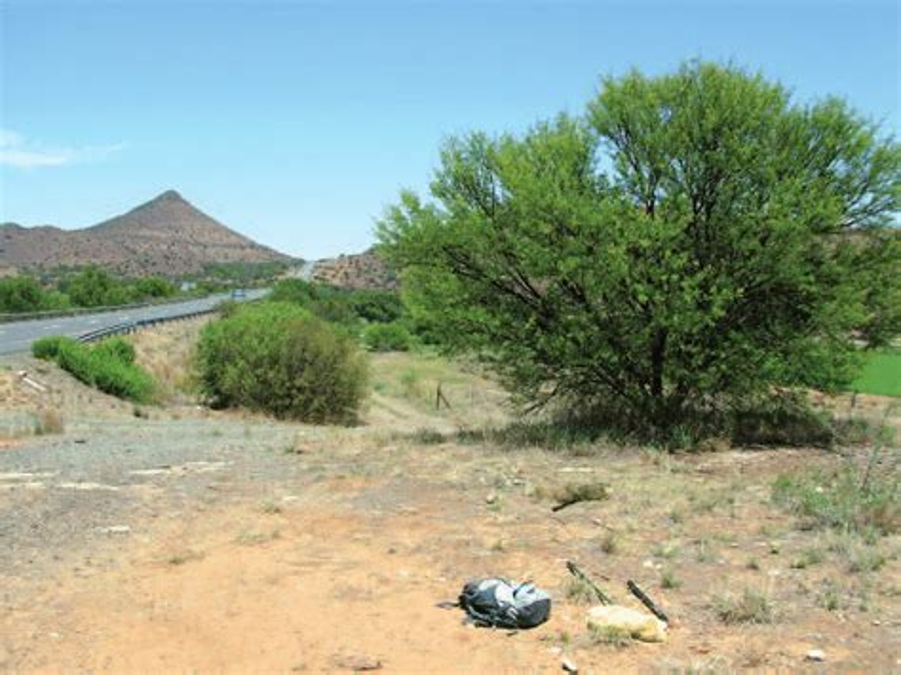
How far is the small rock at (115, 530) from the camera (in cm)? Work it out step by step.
Endpoints: (99, 530), (131, 529)
True size ≈ 35.1 cm
Apparent size = sqrt((131 - 99)^2 + (530 - 529)^2) = 32 px
Focal length ≈ 920 px
Distance from the camera = focal length * true size / apparent size = 920 * 35.1 / 32 = 1009.1 cm
